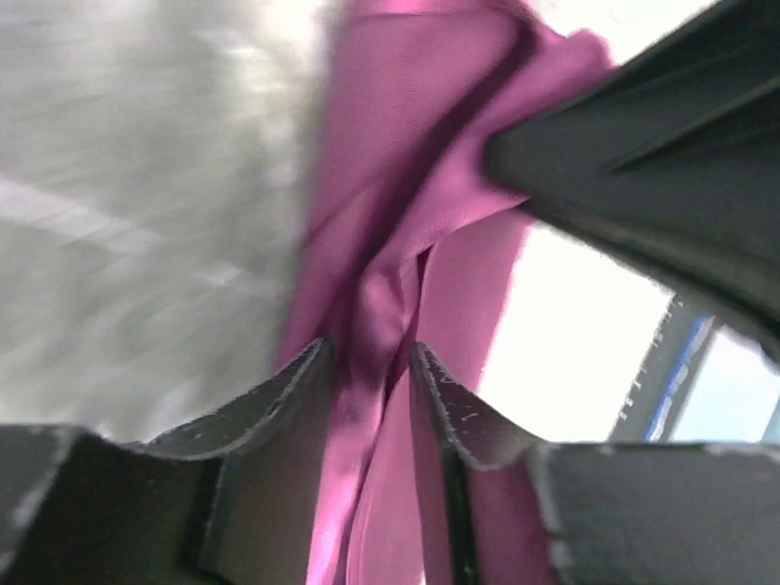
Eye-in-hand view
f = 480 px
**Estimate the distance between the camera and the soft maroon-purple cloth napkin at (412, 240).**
From the lens, the soft maroon-purple cloth napkin is about 14.2 centimetres away.

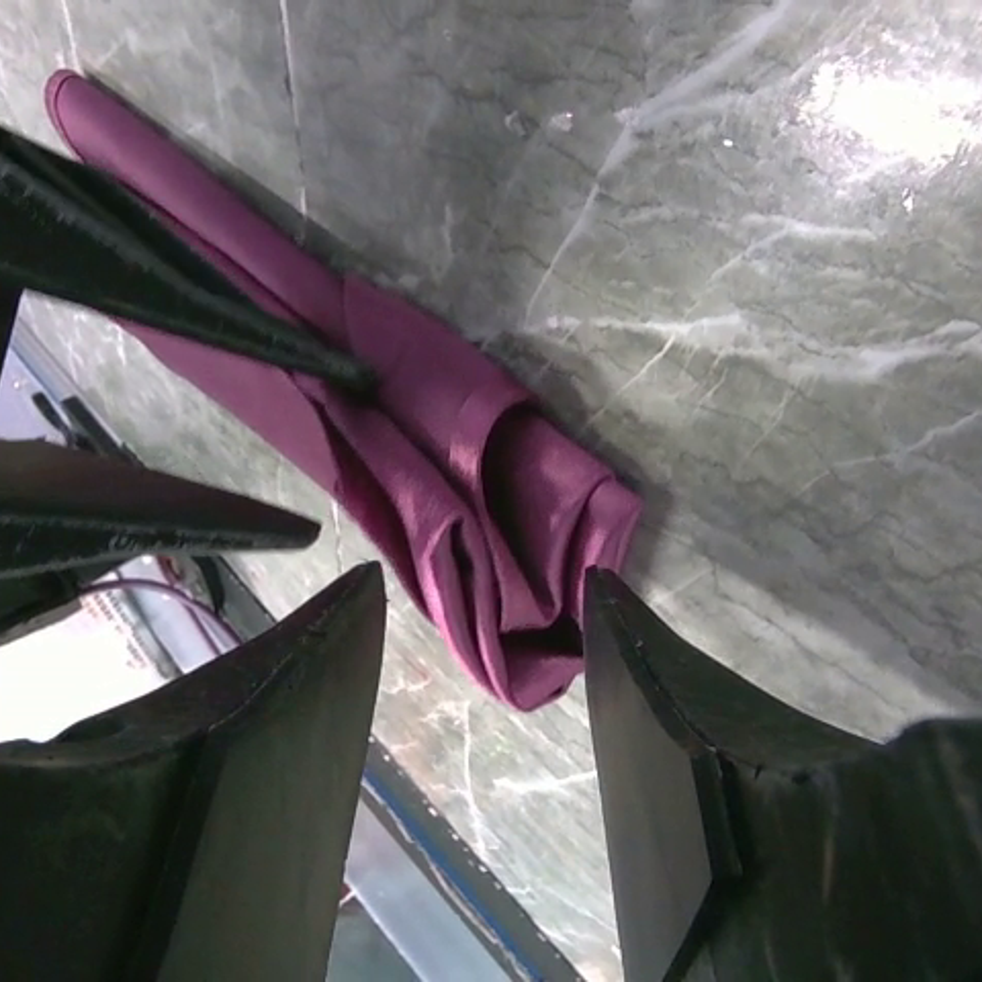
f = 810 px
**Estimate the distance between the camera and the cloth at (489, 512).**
From the lens, the cloth is about 17.1 centimetres away.

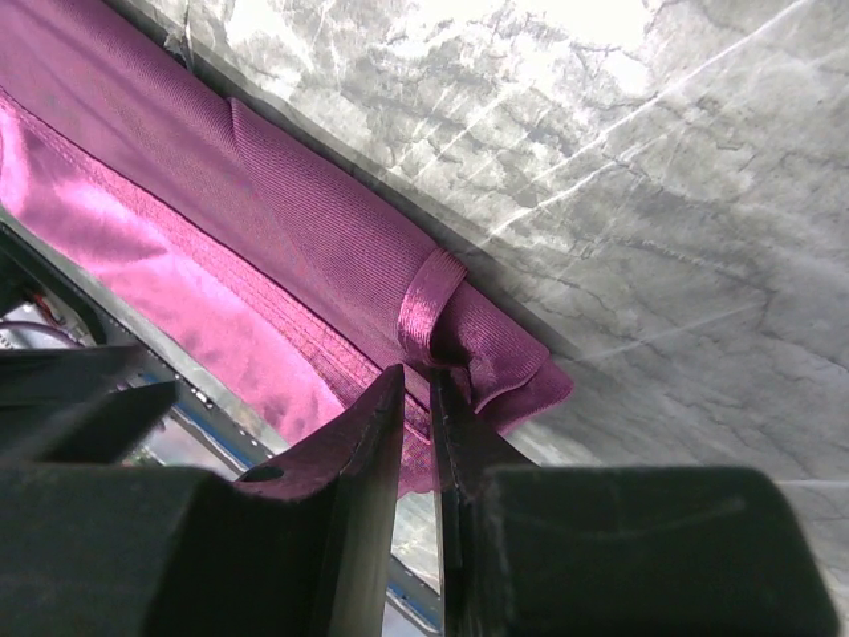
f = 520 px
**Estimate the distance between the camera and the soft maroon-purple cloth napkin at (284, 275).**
From the lens, the soft maroon-purple cloth napkin is about 15.8 centimetres away.

